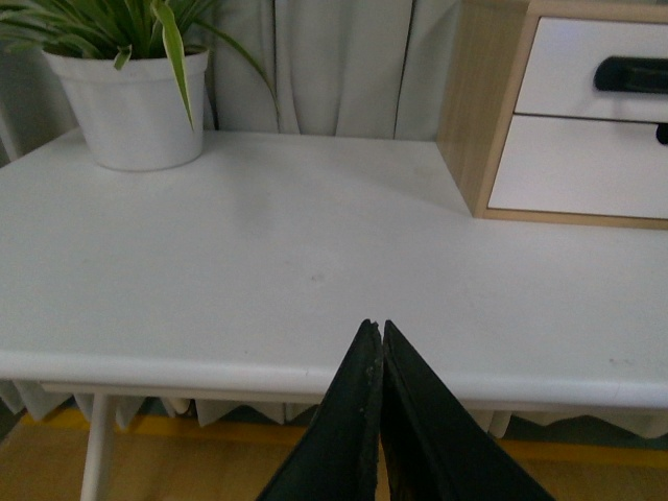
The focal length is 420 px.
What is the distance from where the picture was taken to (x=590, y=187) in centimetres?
43.0

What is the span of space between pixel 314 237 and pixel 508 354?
0.208 m

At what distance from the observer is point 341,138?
0.675 metres

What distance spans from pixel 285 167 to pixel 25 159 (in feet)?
1.128

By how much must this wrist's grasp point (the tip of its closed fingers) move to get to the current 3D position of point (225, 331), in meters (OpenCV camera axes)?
(-0.087, 0.033, 0.200)

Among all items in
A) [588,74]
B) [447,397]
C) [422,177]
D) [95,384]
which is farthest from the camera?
[422,177]

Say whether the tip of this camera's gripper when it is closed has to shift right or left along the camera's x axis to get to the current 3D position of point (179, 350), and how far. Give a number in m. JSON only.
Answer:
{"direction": "left", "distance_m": 0.115}

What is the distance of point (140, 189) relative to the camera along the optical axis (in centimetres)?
48.8

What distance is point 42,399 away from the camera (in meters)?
1.073

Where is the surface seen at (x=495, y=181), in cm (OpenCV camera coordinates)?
(16.9, -7.9, 43.5)

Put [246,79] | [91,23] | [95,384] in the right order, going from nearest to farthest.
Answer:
1. [95,384]
2. [91,23]
3. [246,79]

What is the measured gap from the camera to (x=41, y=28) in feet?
1.438

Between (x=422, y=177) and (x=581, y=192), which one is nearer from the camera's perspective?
(x=581, y=192)

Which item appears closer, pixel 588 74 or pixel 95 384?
pixel 95 384

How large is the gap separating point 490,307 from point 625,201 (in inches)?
9.06

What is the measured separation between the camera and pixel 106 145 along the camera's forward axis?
1.641ft

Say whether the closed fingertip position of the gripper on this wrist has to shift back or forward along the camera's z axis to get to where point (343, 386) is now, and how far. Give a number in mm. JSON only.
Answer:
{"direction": "back", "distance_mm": 27}

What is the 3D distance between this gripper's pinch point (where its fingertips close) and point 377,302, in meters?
0.237

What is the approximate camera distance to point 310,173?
0.550 meters

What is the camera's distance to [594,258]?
0.405 metres

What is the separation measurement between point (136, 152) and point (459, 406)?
0.531 meters

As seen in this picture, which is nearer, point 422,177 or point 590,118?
point 590,118

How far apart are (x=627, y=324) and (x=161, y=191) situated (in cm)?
48.2

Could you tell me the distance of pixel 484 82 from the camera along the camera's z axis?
0.440 meters

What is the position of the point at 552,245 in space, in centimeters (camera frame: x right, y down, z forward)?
(22.2, -1.1, 42.0)

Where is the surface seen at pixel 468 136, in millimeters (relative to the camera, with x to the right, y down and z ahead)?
(161, -144, 498)

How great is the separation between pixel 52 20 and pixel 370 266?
415 mm
